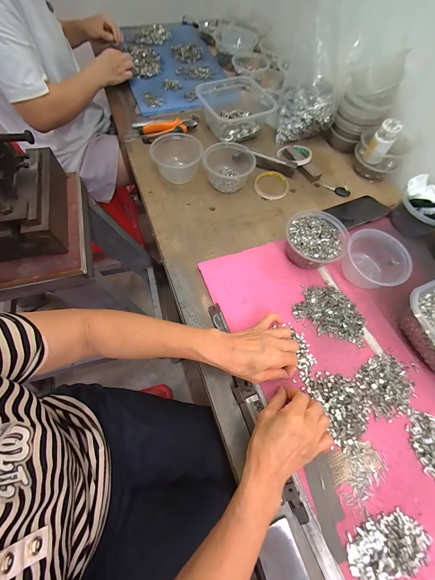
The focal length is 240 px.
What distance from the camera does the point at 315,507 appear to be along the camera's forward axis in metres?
0.32

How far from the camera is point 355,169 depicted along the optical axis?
62.4 cm

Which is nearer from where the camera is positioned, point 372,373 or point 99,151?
point 372,373

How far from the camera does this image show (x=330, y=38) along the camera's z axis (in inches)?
20.68

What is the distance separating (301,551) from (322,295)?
36.2cm

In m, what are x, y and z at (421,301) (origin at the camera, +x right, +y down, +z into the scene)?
(0.337, 0.020, 0.398)

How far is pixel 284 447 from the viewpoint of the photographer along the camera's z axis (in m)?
0.28

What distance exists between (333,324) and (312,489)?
242 mm

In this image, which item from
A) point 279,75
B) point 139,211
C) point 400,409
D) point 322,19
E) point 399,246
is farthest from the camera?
point 139,211

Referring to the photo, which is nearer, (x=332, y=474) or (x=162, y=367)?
(x=332, y=474)

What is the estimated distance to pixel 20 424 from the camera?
0.23 metres

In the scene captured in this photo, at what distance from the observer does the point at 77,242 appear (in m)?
0.53

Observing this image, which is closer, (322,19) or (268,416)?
(268,416)

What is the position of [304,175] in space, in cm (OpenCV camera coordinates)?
(21.7, -28.5, 60.2)

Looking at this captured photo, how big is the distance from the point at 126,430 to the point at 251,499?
0.26 m

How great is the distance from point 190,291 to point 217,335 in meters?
0.13

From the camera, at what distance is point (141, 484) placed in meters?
0.45

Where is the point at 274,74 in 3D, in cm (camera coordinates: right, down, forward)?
(17.8, -67.5, 75.5)

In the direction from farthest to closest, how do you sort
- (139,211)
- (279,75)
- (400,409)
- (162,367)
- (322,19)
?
(139,211), (162,367), (279,75), (322,19), (400,409)

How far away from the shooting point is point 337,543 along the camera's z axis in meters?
0.30

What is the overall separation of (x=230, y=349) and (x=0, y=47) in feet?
2.55

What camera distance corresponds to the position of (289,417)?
0.30 metres

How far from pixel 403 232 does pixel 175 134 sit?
1.846 feet
